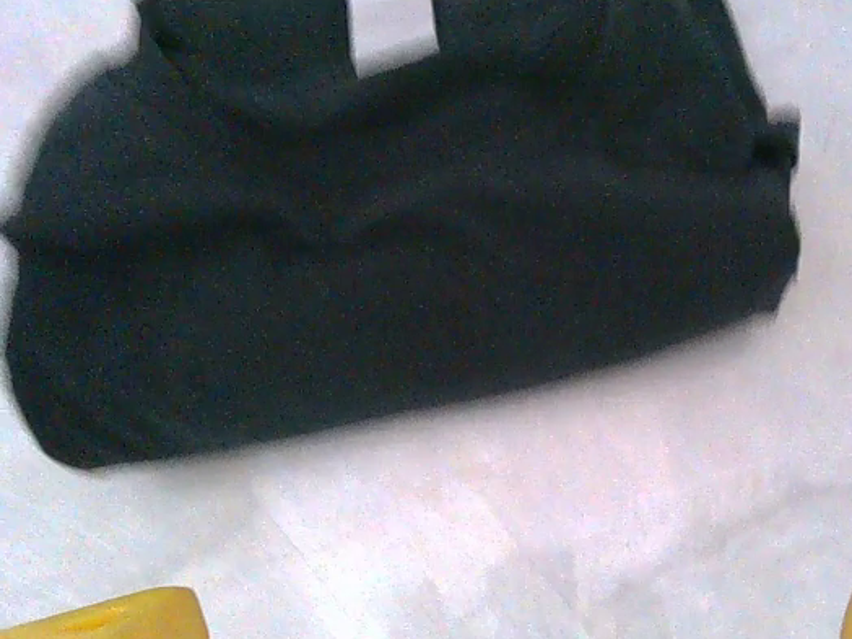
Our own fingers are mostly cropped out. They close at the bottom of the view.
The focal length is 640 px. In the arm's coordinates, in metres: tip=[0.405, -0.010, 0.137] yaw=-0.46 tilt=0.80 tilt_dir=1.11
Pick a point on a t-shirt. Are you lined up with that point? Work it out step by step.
T-shirt: pixel (408, 230)
Where the gripper would land, going straight down: (523, 609)
Gap right in the picture ≈ -0.033 m
Gap up in the picture ≈ 0.104 m
Picture right, in the arm's axes = (cos(yaw), sin(yaw)) = (cos(-0.46), sin(-0.46)) = (0.896, -0.444)
Picture up, in the arm's axes = (-sin(yaw), cos(yaw)) = (0.444, 0.896)
Move = gap right × picture right + gap up × picture up = -0.033 × (0.896, -0.444) + 0.104 × (0.444, 0.896) = (0.017, 0.108) m
Target = tip + move = (0.405, -0.010) + (0.017, 0.108) = (0.422, 0.098) m
Length of the move = √(0.017² + 0.108²) = 0.109 m
Lined up (within 0.02 m)? 0.109 ≥ 0.02, so no
